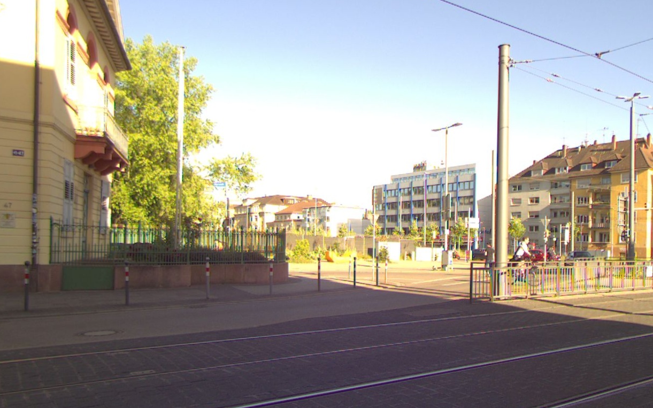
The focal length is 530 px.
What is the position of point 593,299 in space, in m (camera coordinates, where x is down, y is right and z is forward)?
(2.33, 6.81, 12.99)

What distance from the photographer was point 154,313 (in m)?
10.3

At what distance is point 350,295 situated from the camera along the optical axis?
13.9 metres

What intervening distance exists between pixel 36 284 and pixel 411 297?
9849mm

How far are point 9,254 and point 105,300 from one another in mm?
3610

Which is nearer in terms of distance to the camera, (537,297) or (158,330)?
(158,330)

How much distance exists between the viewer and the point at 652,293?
14.7 meters

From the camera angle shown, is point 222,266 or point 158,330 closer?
point 158,330

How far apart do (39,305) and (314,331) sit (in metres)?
6.74

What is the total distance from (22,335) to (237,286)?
7.79 meters

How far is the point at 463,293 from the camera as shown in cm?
1425

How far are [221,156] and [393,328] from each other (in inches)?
2110

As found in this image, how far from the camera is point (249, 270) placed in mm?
17624

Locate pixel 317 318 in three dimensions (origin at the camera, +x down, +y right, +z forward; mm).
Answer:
(1933, -142, 9133)

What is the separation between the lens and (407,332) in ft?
26.2

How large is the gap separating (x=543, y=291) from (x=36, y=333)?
1231 cm

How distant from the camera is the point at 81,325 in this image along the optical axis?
893cm

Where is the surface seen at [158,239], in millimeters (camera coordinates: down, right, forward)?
(1210, -5869, 18700)

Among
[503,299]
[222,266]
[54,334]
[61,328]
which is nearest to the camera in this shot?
[54,334]

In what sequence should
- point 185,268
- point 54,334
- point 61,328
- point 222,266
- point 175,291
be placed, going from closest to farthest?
point 54,334, point 61,328, point 175,291, point 185,268, point 222,266

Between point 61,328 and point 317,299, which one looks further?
point 317,299

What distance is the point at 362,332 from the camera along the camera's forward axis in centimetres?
795

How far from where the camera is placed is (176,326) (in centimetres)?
866
